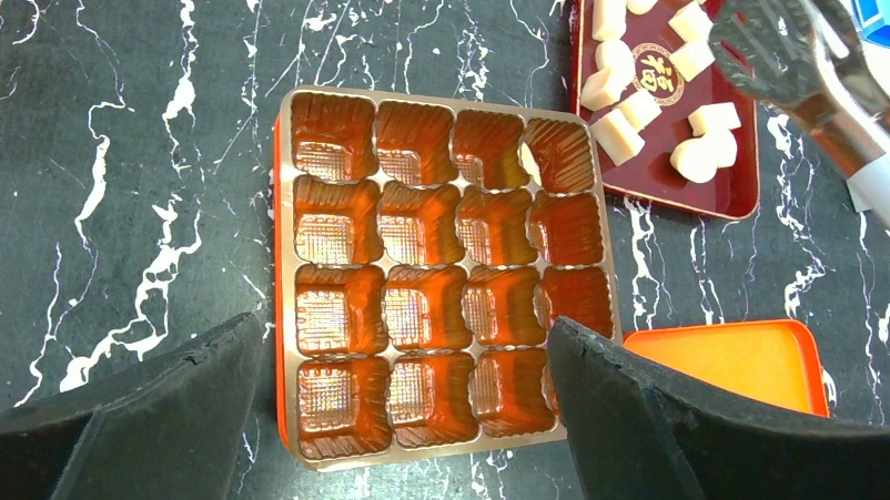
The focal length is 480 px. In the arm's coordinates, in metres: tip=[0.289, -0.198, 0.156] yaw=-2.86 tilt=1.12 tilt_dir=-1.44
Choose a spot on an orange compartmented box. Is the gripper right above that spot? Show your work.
Orange compartmented box: pixel (441, 254)
Where the gripper would land: (340, 349)
Offset right in the picture ≈ 0.055 m
Offset up in the picture ≈ 0.055 m
Picture right, in the arm's axes = (cos(yaw), sin(yaw)) = (cos(-2.86), sin(-2.86)) = (-0.961, -0.278)
Picture up, in the arm's axes = (-sin(yaw), cos(yaw)) = (0.278, -0.961)
Move = offset right × picture right + offset up × picture up = 0.055 × (-0.961, -0.278) + 0.055 × (0.278, -0.961) = (-0.038, -0.068) m
Goal = tip + move = (0.289, -0.198) + (-0.038, -0.068) = (0.251, -0.266) m
Distance to move = √((-0.038)² + (-0.068)²) = 0.078 m
Lined up (within 0.02 m)? 0.078 ≥ 0.02, so no
